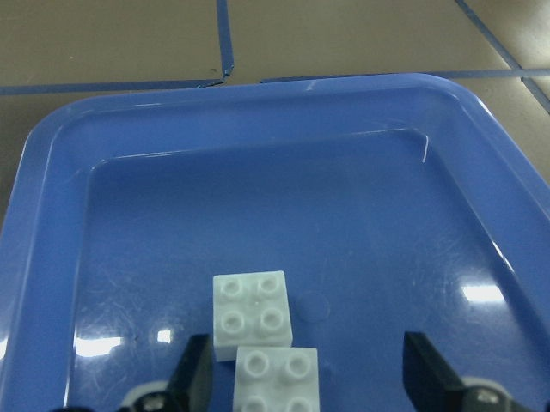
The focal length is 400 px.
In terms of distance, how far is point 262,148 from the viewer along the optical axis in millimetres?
259

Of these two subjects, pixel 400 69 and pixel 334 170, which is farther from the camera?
pixel 400 69

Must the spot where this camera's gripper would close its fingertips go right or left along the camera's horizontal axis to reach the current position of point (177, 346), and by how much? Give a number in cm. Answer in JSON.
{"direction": "left", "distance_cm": 5.7}

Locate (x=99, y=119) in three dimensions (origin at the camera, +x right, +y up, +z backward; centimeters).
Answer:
(-10.3, 5.0, -23.3)

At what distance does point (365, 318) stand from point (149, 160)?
157 millimetres

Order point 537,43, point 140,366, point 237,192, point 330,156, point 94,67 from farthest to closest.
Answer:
1. point 537,43
2. point 94,67
3. point 330,156
4. point 237,192
5. point 140,366

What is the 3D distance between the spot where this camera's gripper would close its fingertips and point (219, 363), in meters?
0.04

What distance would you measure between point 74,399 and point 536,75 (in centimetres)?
39.0

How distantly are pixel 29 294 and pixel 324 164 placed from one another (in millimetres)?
172

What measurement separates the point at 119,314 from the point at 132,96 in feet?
0.41

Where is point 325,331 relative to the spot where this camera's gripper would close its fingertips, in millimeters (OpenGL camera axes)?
(11, -1, -27)

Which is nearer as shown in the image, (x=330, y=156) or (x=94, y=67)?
(x=330, y=156)

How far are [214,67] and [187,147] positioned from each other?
9.3 cm

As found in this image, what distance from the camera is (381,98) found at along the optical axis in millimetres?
262

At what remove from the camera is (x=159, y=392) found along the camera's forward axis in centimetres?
11.1

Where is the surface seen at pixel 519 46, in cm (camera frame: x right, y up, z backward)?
(21.7, 14.3, -35.5)

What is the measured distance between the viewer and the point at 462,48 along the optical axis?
0.35 m

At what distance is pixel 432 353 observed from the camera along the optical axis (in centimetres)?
13.1

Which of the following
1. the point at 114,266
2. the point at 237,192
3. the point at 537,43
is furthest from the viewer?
the point at 537,43

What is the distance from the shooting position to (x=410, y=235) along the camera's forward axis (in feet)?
0.73

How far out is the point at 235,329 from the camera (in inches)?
6.52

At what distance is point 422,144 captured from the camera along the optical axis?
267 mm

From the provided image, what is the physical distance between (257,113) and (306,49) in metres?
0.12

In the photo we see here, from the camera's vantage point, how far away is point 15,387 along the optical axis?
0.490 feet

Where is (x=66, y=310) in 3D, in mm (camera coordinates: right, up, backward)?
(-98, -49, -186)

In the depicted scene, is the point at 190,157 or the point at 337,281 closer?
the point at 337,281

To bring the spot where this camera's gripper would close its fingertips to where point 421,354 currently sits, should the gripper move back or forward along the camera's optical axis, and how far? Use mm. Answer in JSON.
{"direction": "back", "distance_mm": 27}
